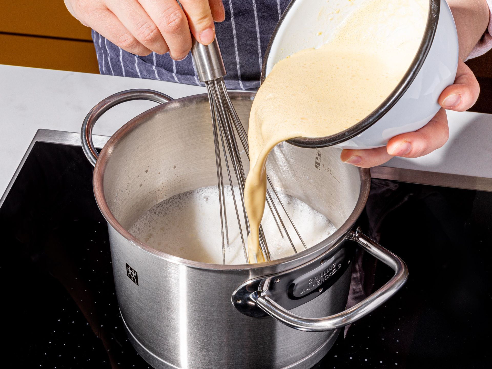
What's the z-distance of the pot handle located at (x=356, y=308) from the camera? approximately 46.2 cm
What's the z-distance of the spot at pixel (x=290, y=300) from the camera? approximately 48.5 cm
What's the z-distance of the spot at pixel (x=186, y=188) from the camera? approximately 68.8 cm
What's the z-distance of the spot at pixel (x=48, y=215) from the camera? approximately 63.9 cm
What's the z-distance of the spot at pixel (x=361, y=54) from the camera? approximately 50.2 cm
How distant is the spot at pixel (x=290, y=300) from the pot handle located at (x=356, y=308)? approximately 4.7 cm
